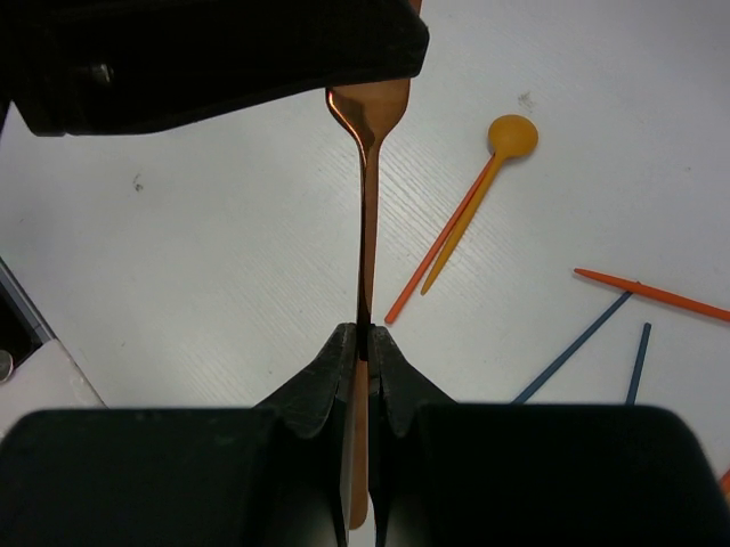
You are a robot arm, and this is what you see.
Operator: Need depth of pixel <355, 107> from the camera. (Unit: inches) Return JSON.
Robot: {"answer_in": 4.6}
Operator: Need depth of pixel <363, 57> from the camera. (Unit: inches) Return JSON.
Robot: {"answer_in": 4.0}
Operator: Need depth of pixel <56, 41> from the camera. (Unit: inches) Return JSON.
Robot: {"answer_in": 2.9}
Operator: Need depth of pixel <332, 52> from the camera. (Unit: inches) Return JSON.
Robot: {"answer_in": 3.9}
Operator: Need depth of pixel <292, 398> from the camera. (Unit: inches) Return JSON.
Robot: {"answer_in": 3.3}
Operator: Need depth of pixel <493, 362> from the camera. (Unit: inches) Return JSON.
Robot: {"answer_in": 13.5}
